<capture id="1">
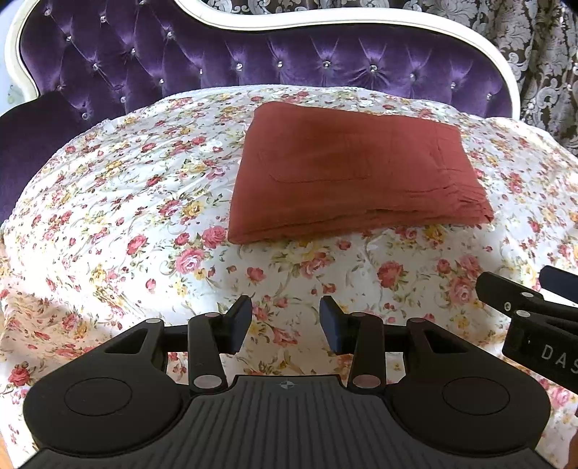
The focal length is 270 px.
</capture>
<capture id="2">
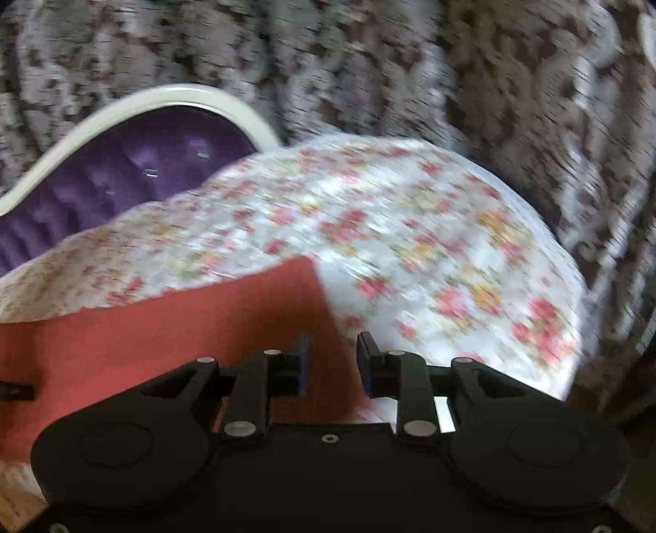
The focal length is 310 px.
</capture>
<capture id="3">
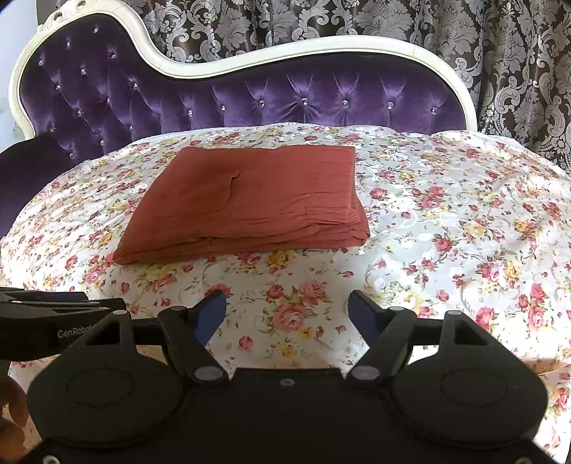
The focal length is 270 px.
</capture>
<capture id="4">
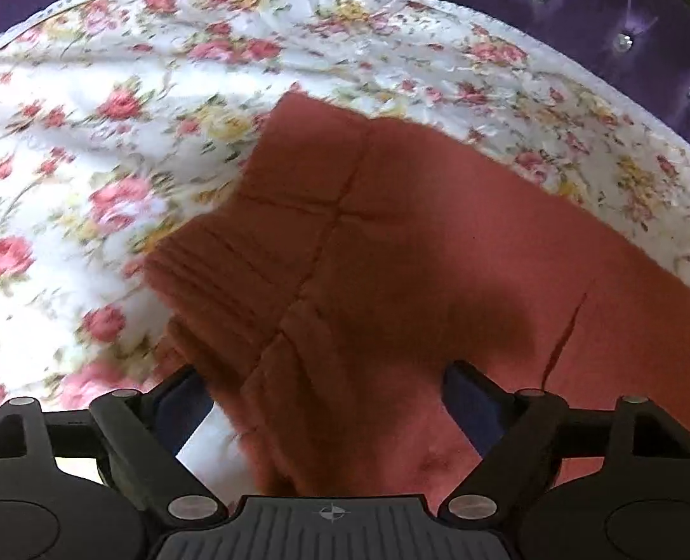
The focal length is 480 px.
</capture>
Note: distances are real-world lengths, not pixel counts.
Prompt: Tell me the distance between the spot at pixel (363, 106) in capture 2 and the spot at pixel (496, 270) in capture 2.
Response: 0.477m

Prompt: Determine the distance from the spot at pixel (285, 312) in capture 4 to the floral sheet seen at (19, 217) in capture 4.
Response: 0.126m

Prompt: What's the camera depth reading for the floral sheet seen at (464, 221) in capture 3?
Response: 0.280m

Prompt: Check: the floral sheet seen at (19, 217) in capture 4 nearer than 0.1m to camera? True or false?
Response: false

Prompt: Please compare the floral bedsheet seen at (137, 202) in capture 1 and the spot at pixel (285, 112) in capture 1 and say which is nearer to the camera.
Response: the floral bedsheet seen at (137, 202) in capture 1

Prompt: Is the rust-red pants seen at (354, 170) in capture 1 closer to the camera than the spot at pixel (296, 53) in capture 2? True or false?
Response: true

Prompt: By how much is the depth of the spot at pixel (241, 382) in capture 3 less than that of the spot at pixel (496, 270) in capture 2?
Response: 0.167m

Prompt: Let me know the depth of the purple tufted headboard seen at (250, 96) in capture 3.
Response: 0.555m

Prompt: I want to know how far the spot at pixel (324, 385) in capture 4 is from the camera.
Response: 0.140m

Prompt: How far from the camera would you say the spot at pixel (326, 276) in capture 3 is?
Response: 0.248m

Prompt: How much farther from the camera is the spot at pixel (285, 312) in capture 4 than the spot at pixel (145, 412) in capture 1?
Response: 0.105m

